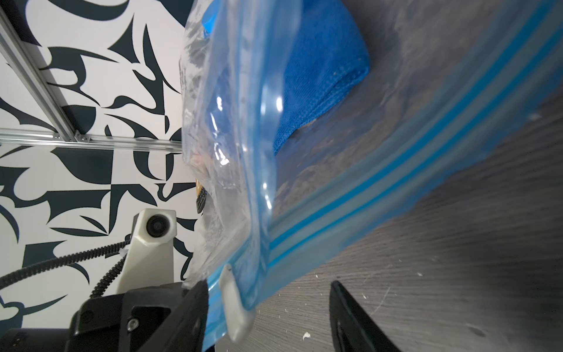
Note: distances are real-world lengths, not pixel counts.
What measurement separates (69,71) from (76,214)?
0.39 m

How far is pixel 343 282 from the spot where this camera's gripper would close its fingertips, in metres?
0.09

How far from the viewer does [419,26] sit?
105 millimetres

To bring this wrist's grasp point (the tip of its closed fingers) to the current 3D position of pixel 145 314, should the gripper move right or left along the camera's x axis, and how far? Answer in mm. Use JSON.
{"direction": "left", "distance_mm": 92}

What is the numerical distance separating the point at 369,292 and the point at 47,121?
0.89 metres

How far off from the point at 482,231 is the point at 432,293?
4.0 centimetres

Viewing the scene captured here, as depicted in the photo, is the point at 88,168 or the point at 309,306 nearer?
the point at 309,306

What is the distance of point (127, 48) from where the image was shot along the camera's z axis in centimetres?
47.1

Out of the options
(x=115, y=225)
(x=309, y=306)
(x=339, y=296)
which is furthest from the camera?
(x=115, y=225)

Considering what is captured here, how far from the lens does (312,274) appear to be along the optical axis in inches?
7.50

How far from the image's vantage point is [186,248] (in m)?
0.71

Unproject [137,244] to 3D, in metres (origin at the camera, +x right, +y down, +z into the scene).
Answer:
(-0.126, 0.058, 0.185)

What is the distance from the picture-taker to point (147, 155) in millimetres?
768

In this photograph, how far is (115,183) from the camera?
68.9 centimetres

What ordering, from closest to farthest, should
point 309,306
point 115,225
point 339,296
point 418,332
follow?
1. point 339,296
2. point 418,332
3. point 309,306
4. point 115,225

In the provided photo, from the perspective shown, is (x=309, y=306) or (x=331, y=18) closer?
(x=331, y=18)

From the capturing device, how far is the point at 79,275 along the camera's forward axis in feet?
1.85

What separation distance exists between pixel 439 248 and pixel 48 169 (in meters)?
0.95

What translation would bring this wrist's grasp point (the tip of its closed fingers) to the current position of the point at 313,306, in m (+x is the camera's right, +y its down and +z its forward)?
(0.041, 0.065, 0.095)

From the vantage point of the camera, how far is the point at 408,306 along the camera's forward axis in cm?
11.6

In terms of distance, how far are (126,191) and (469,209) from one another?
0.85 metres

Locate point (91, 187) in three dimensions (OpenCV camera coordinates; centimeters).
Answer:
(-59.8, 2.8, 65.4)

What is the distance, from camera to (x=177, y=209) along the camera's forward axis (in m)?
0.75

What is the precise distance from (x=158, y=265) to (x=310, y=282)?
0.15m

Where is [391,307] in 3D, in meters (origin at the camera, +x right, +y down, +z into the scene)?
(0.076, 0.077, 0.125)

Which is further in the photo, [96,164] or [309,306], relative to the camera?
[96,164]

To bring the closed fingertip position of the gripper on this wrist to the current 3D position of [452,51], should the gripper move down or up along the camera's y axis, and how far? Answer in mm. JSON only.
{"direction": "up", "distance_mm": 107}
